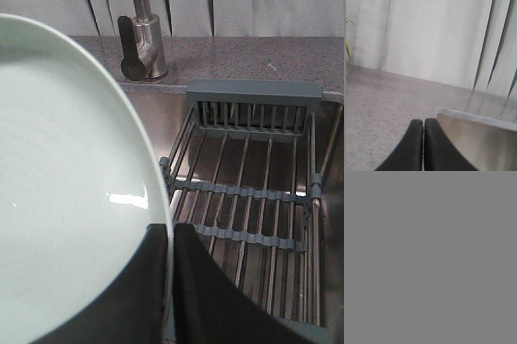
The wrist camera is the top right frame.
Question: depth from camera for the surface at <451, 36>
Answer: Somewhere near 0.628 meters.

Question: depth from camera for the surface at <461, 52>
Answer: Somewhere near 0.642 meters.

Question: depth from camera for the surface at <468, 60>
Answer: Somewhere near 0.649 meters.

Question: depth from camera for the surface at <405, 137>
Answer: Somewhere near 0.094 meters.

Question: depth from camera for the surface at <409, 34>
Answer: Somewhere near 0.620 meters.

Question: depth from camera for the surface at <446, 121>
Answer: Somewhere near 0.505 meters.

